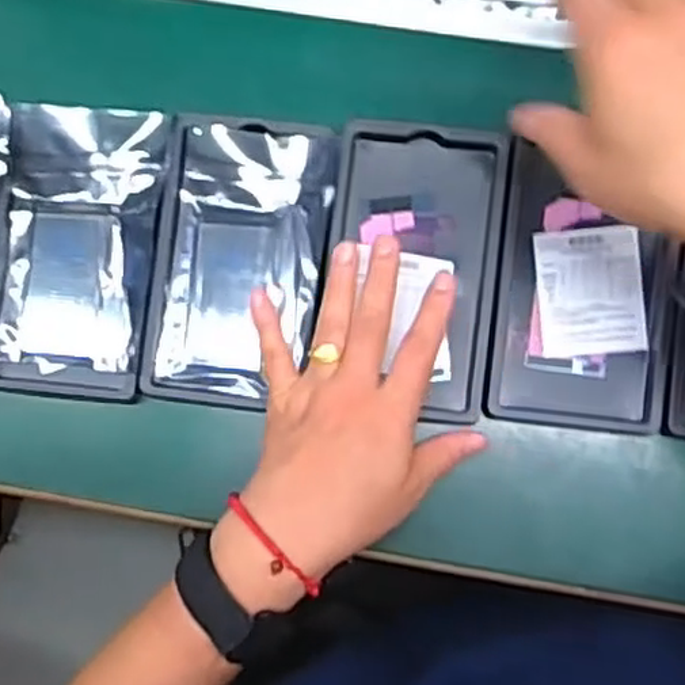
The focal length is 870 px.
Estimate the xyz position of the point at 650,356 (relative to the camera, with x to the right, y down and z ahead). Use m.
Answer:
(0.166, 0.008, 0.476)

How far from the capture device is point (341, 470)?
0.410 m

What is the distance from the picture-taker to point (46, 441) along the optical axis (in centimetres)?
57.4

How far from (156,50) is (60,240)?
150 mm

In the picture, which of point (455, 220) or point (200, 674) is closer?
point (200, 674)

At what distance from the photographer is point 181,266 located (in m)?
0.494

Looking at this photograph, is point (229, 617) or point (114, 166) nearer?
point (229, 617)

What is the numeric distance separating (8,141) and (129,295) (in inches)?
4.31

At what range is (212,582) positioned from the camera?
0.411 m

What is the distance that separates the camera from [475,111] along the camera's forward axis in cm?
52.5

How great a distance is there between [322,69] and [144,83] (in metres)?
0.120

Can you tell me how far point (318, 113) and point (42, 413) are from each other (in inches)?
10.40

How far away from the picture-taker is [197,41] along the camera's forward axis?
1.840 ft

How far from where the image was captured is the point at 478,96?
0.522 m

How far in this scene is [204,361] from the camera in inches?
19.30

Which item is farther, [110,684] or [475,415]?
[475,415]

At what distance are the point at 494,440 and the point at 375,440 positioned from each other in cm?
9.0

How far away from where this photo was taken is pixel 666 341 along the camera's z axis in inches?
18.60

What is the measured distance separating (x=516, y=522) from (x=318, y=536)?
0.422 feet

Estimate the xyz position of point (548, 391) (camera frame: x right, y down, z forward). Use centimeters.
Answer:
(11.3, 2.7, 48.2)

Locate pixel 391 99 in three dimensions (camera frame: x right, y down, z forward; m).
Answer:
(0.029, -0.146, 0.541)
